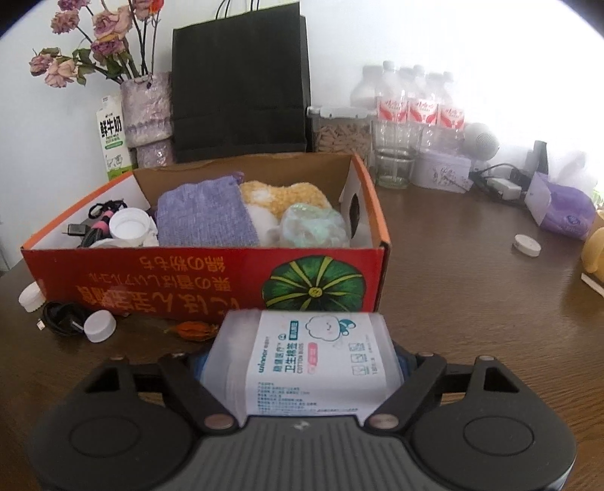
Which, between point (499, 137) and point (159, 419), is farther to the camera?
point (499, 137)

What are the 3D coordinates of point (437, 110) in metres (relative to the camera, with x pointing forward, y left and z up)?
(0.433, -0.260, 0.315)

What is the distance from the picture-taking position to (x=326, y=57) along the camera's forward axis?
43.9cm

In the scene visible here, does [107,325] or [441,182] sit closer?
[107,325]

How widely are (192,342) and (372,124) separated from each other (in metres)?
0.43

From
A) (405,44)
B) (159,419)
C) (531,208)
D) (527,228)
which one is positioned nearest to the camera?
(159,419)

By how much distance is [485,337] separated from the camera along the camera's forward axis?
174 millimetres

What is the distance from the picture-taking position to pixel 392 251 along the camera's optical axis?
27.3cm

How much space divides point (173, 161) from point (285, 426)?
606 millimetres

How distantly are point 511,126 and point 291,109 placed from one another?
19.80 inches

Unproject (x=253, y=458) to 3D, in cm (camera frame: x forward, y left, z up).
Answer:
(4.4, 1.0, -3.5)

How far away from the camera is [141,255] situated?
0.502ft

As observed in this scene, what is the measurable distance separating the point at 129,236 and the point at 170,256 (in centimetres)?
10.4

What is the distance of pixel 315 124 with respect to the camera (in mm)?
432

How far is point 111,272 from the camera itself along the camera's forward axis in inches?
6.51

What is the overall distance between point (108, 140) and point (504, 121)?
90.5 centimetres

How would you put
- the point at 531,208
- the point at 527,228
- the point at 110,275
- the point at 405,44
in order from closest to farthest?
the point at 110,275 < the point at 527,228 < the point at 531,208 < the point at 405,44

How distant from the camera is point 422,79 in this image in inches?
16.26

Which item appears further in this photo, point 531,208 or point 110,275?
point 531,208

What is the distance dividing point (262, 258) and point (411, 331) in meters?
0.12

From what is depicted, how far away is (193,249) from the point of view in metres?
0.15

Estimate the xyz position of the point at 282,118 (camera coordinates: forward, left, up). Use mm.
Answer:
(424, 35, 260)

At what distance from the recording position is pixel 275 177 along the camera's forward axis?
0.35 meters
